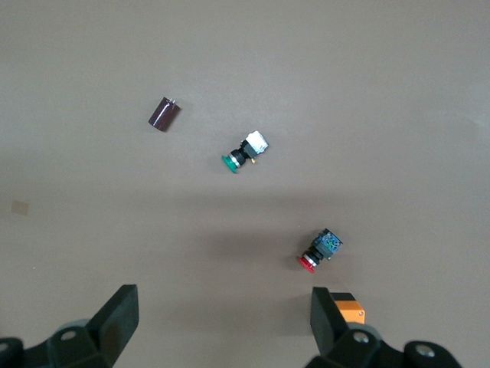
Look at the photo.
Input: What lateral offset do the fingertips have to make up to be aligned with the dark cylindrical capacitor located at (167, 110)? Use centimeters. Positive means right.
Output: -11.9
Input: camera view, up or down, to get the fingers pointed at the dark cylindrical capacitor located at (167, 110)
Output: up
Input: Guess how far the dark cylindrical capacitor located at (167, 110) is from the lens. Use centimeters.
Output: 49.4
